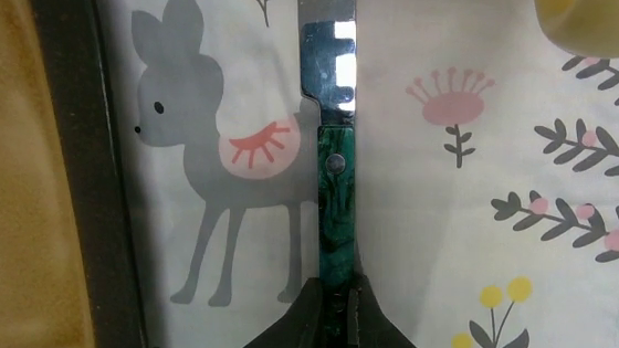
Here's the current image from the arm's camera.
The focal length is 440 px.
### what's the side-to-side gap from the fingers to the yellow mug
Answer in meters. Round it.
right by 0.04

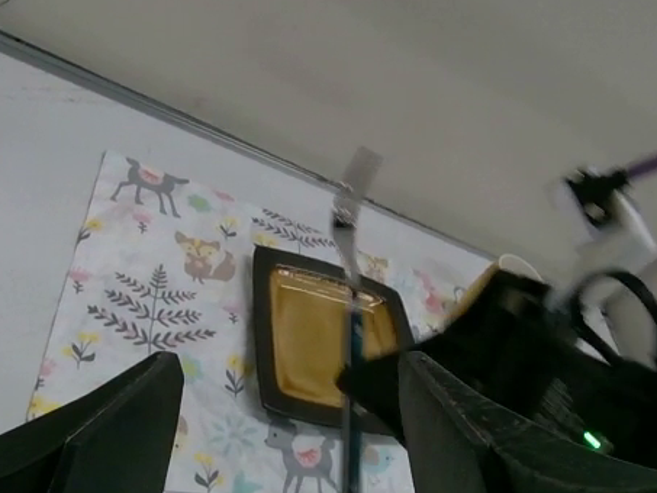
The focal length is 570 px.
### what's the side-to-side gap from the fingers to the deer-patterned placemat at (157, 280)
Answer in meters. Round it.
left by 0.14

